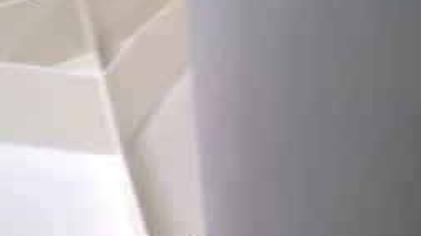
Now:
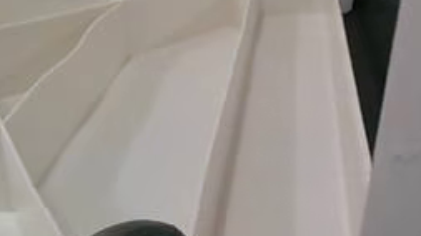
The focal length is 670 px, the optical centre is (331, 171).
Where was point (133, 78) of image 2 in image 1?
hidden
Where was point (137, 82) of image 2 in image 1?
hidden
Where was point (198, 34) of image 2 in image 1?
out of view
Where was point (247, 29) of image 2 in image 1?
out of view
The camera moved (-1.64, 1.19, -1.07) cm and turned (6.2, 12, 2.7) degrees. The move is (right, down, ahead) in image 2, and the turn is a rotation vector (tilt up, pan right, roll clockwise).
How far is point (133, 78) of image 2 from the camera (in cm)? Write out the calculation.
In image 1: hidden, so can't triangulate
Depth ≈ 31.3 cm
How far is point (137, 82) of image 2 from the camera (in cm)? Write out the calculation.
In image 1: hidden, so can't triangulate
Depth ≈ 31.2 cm
